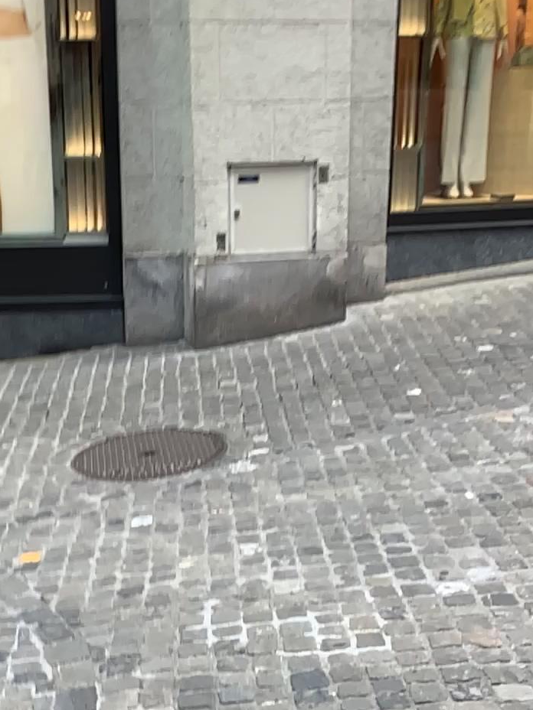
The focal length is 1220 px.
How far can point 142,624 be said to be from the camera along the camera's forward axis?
3.67 meters

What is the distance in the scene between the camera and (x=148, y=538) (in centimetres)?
442

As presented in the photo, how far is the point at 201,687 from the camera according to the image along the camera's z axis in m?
3.23

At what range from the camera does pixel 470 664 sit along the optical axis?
3223 mm
